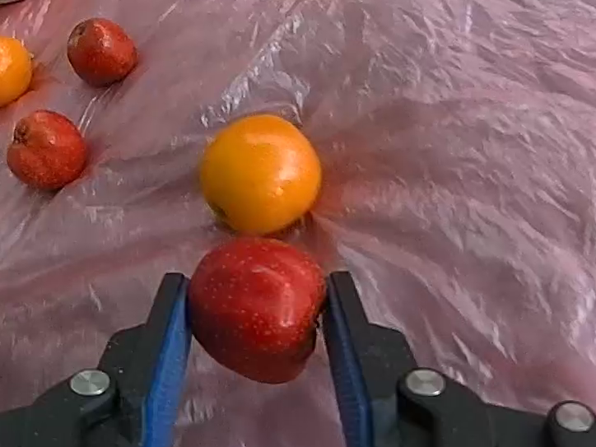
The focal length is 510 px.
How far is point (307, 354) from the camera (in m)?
0.104
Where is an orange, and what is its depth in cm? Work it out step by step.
Location: (258, 169)
Endpoints: (210, 207), (309, 141)
Span in the image = sqrt((309 - 210)^2 + (207 - 141)^2) = 119 px
Real span ≈ 3.6 cm
Depth = focal length * real span / span in the image = 510 * 3.6 / 119 = 15.4 cm
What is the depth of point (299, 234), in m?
0.154
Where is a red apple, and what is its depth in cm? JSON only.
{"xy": [103, 54], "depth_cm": 21.8}
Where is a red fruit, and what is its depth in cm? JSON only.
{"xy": [253, 292], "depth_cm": 10.1}
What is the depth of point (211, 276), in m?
0.106
